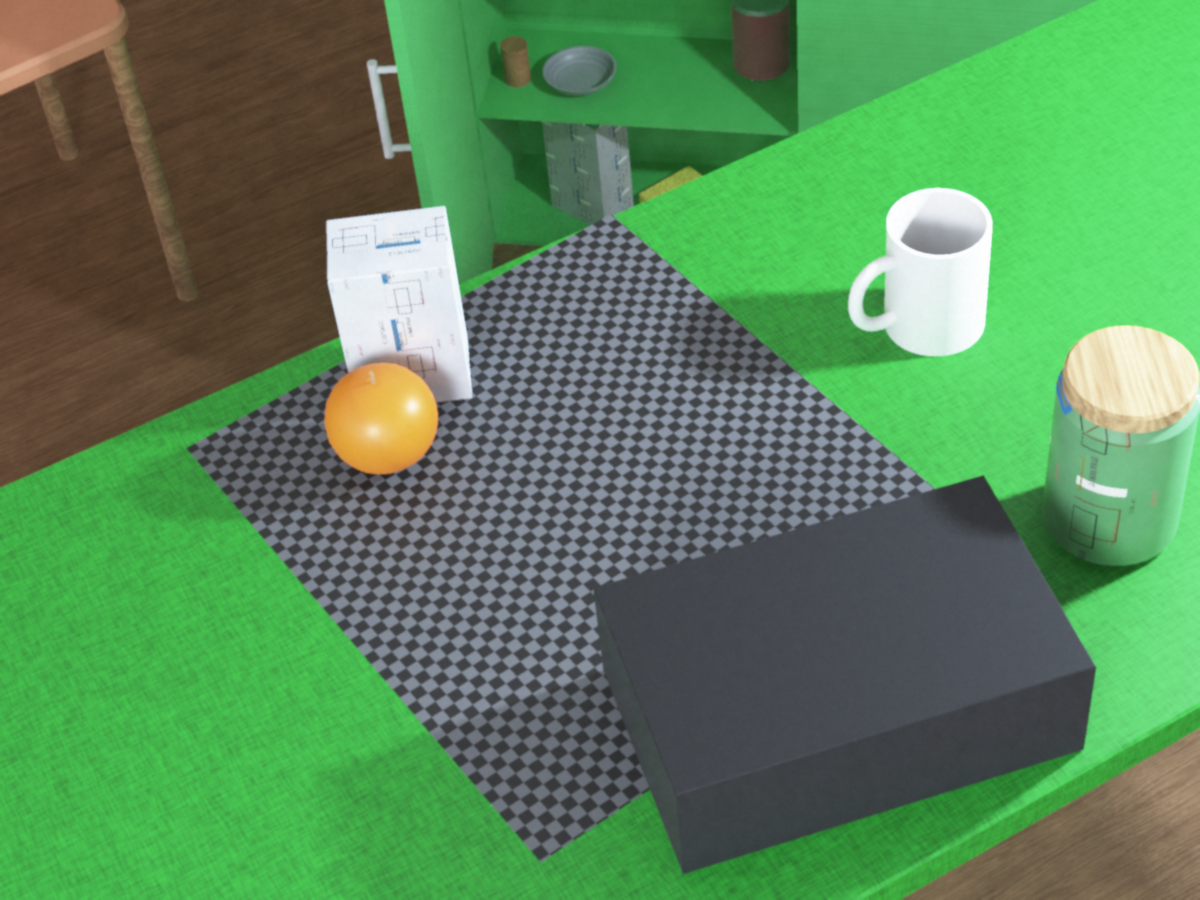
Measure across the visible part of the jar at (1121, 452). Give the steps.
Actual span ≈ 15.7 cm
Endpoints: (1109, 564), (1135, 327)
Span in pixels = sqrt((1135 - 1109)^2 + (564 - 327)^2) = 238 px
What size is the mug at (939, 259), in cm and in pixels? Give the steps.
Actual span ≈ 11.7 cm
Endpoints: (900, 345), (969, 195)
Span in pixels = sqrt((969 - 900)^2 + (345 - 195)^2) = 165 px
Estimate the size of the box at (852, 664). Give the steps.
Actual span ≈ 26.9 cm
Endpoints: (628, 734), (1056, 601)
Span in pixels = sqrt((1056 - 628)^2 + (734 - 601)^2) = 448 px
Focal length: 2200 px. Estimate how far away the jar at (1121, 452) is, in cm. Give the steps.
Distance from the camera = focal length * actual span / span in pixels = 2200 * 15.7 / 238 = 145.1 cm
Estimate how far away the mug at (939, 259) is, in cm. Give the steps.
Distance from the camera = focal length * actual span / span in pixels = 2200 * 11.7 / 165 = 156.0 cm
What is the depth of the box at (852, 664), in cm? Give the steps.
Distance from the camera = focal length * actual span / span in pixels = 2200 * 26.9 / 448 = 132.1 cm
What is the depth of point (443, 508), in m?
1.513
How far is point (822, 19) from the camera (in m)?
2.623
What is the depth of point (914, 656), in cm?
129.4
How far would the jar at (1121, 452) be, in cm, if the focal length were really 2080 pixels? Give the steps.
Distance from the camera = focal length * actual span / span in pixels = 2080 * 15.7 / 238 = 137.2 cm
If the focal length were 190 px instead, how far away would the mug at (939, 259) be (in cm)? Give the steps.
Distance from the camera = focal length * actual span / span in pixels = 190 * 11.7 / 165 = 13.5 cm
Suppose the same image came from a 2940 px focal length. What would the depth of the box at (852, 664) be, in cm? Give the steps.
Distance from the camera = focal length * actual span / span in pixels = 2940 * 26.9 / 448 = 176.5 cm
